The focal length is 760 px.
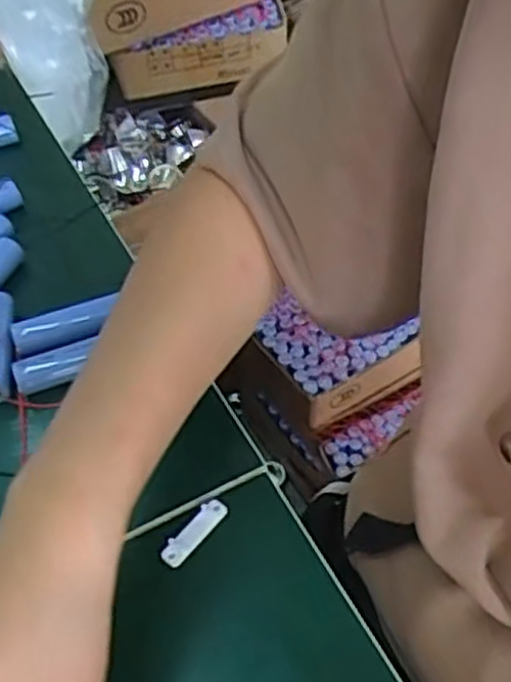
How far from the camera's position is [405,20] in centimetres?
23.2

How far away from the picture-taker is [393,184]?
0.270 m

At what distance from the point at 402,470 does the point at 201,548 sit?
150 mm

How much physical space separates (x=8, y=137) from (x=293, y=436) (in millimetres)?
646

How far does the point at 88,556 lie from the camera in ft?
0.874

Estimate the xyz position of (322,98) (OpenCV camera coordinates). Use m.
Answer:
(0.025, -0.089, 0.288)

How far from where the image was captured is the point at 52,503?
0.270 m

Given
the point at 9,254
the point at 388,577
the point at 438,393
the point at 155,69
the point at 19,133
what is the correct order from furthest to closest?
the point at 155,69
the point at 19,133
the point at 9,254
the point at 388,577
the point at 438,393

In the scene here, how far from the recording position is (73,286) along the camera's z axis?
50.0 centimetres

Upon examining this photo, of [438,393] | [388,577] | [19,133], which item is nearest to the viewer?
[438,393]

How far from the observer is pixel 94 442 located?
28.5cm

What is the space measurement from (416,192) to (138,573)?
0.203 metres

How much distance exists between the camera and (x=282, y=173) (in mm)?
329

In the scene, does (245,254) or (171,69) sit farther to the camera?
(171,69)

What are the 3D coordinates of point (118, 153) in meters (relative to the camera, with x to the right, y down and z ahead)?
(-0.158, -0.215, 0.917)

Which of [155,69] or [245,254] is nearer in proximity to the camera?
[245,254]

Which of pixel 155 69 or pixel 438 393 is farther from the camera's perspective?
pixel 155 69

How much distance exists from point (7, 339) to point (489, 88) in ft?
0.945

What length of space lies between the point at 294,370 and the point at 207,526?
0.623 metres

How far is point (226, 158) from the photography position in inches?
14.03

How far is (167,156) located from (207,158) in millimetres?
618

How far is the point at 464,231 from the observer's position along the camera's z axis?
238 millimetres

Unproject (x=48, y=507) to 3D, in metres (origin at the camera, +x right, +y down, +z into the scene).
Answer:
(-0.073, 0.059, 0.269)
